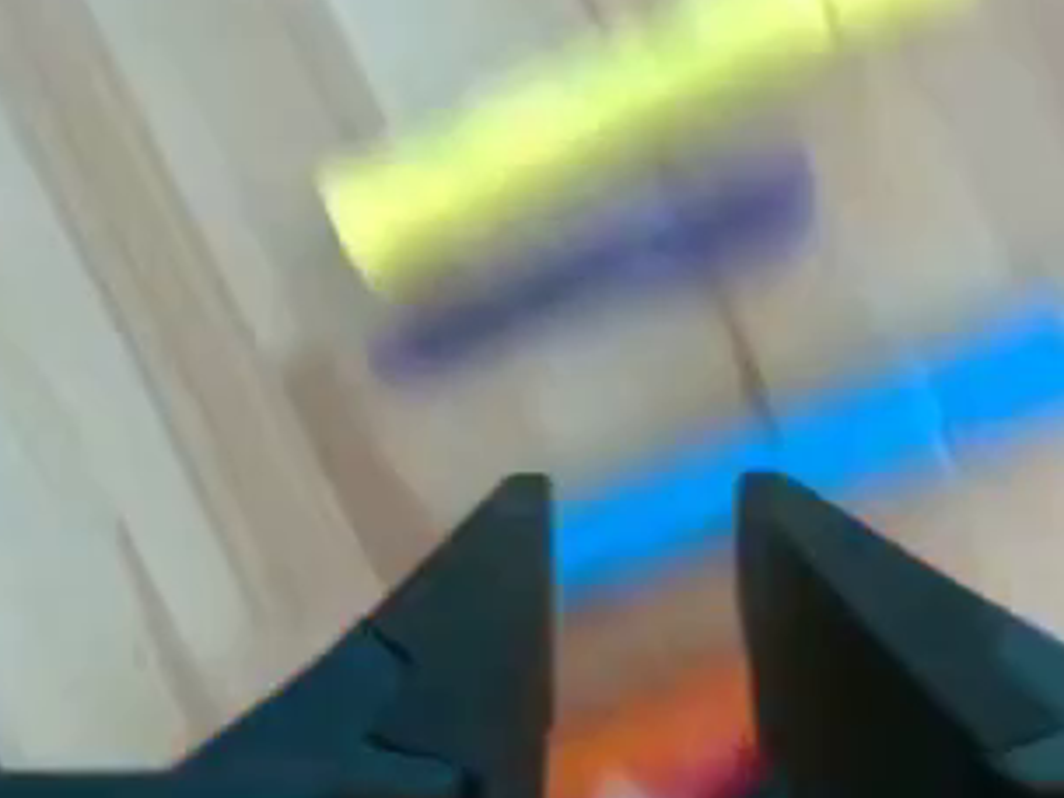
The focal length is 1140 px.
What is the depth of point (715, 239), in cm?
21.4
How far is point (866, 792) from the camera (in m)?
0.08
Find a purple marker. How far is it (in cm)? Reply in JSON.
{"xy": [593, 264], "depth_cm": 21.9}
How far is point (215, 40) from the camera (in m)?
0.23
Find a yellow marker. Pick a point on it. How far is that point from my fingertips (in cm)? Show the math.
Where the fingertips would meet: at (667, 530), depth ≈ 10.9 cm
Yellow marker: at (649, 61), depth ≈ 20.5 cm
Forward = object depth - fingertip depth = 20.5 - 10.9 = 9.6 cm
Right of the fingertips ≈ 0.6 cm
Down from the fingertips ≈ -6.8 cm
Straight-line distance = √(forward² + right² + down²) = √(9.6² + 0.6² + (-6.8)²) = 11.8 cm
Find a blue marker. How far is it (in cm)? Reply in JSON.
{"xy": [838, 446], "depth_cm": 20.7}
